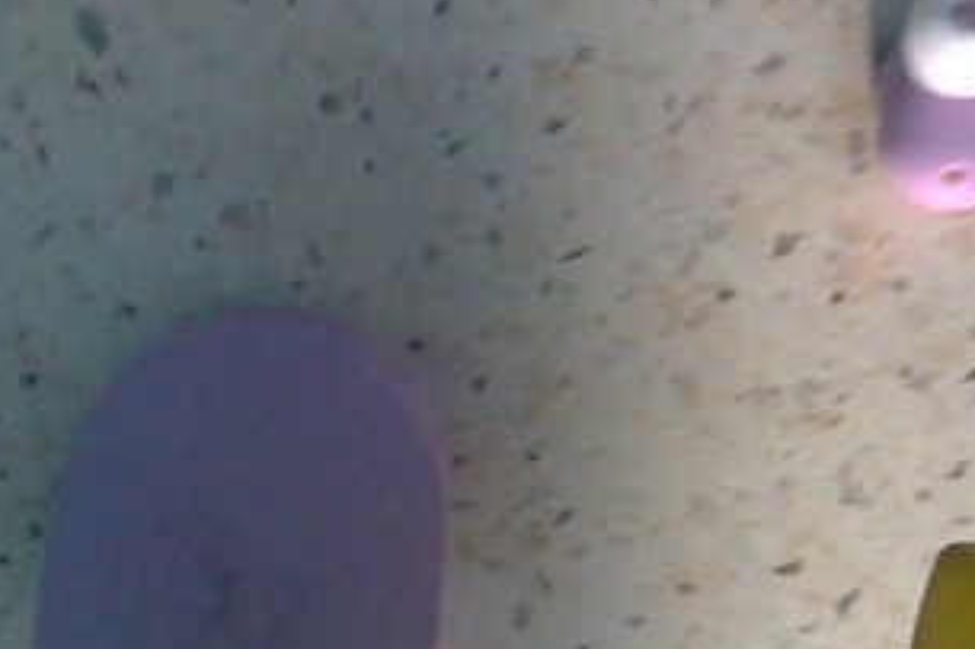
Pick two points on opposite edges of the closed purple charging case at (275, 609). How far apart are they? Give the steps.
True size ≈ 4.0 cm
Endpoints: (38, 583), (439, 628)
Size in the image = √((439 − 38)² + (628 − 583)²) = 404 px
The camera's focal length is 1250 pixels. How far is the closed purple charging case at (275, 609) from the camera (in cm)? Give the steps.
Distance = focal length × true size ÷ size in the image = 1250 × 4.0 ÷ 404 = 12.4 cm
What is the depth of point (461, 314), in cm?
14.6
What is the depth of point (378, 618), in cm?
12.1
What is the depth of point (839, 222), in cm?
14.4
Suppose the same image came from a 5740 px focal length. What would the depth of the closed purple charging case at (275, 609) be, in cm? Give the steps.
Distance = focal length × true size ÷ size in the image = 5740 × 4.0 ÷ 404 = 56.8 cm
